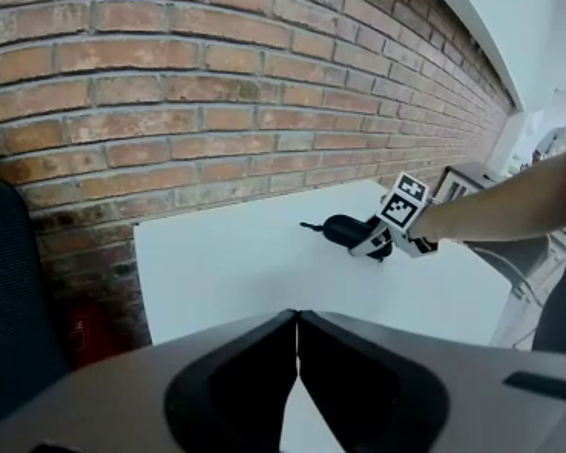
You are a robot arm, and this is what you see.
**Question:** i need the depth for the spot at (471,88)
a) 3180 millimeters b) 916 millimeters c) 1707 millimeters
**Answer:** b)

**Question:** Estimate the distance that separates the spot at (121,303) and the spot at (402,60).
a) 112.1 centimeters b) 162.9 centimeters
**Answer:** a)

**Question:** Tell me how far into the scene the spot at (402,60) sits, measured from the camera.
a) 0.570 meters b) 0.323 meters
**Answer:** a)

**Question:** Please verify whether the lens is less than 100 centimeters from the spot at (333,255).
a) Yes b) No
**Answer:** a)

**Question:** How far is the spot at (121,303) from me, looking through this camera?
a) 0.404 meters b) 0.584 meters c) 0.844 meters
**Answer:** b)

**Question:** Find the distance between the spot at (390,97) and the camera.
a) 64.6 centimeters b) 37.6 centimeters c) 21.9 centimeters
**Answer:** a)

